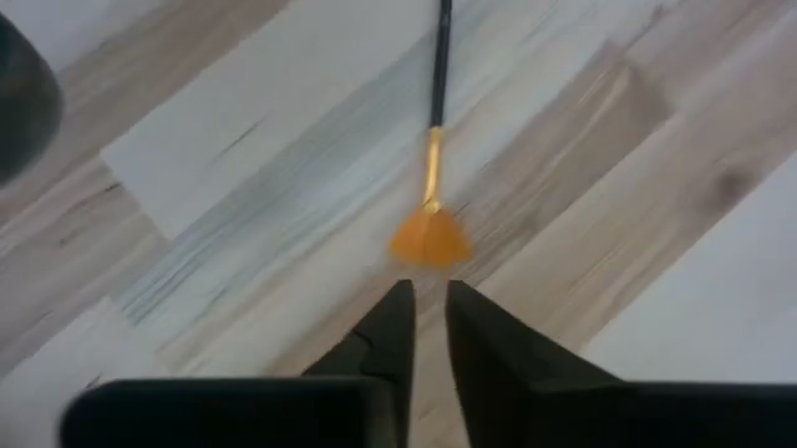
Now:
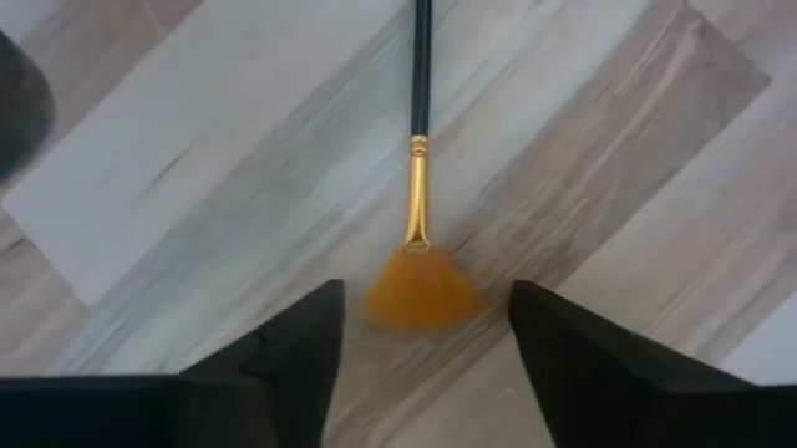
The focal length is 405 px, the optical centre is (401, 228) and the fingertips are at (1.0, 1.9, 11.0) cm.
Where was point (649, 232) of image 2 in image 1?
[589, 209]
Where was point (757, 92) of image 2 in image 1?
[666, 119]
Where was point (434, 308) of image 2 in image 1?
[441, 253]
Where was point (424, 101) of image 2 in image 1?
[440, 102]
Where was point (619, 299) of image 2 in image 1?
[567, 255]
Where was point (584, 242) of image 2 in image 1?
[547, 212]
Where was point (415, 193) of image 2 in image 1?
[430, 168]
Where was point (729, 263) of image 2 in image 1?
[639, 234]
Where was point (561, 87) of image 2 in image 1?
[535, 103]
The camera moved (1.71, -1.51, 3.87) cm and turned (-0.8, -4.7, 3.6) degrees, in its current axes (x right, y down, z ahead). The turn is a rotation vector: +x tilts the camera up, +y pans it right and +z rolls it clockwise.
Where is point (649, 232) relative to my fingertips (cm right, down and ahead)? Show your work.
Match in image 1: (589, 209)
Lens distortion: small
With the camera's turn undone = (589, 209) rotated by (0.8, 4.7, -3.6) degrees = (629, 189)
Shift in y = 189 - 232 = -43 px
Pixels from centre = 189 - 228 = -39 px
Depth = (focal length * move down - pixels from centre * move ahead) / shift = (405 * (-1.51) - (-39) * 3.87) / (-43) = (-611.55 - (-150.93)) / (-43) = -460.62 / (-43) = 10.7 cm
Right of the camera = (x - centre x) * depth / focal length = (649 - 401) * 10.7 / 405 = 6.6 cm
Down from the camera = (y - centre y) * depth / focal length = (232 - 228) * 10.7 / 405 = 0.1 cm
Offset = (right, down, depth) - fingertips = (6.6, 0.1, 10.7) - (1.0, 1.9, 11.0) = (5.6, -1.8, -0.3) cm
If I closed now, would that point be between the fingertips? no
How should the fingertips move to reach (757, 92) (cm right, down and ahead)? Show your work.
Match in image 1: (666, 119)
Lens distortion: small
With the camera's turn undone = (666, 119) rotated by (0.8, 4.7, -3.6) degrees = (709, 88)
Shift in x = 709 - 757 = -48 px
Pixels from centre = 709 - 401 = 308 px
Depth = (focal length * move right - pixels from centre * move ahead) / shift = (405 * 1.71 - 308 * 3.87) / (-48) = (692.55 - 1191.96) / (-48) = -499.41 / (-48) = 10.4 cm
Right of the camera ≈ 9.3 cm
Down from the camera ≈ -3.5 cm
Offset = (right, down, depth) - fingertips = (9.3, -3.5, 10.4) - (1.0, 1.9, 11.0) = (8.3, -5.4, -0.6) cm
If I closed now, would that point be between the fingertips? no
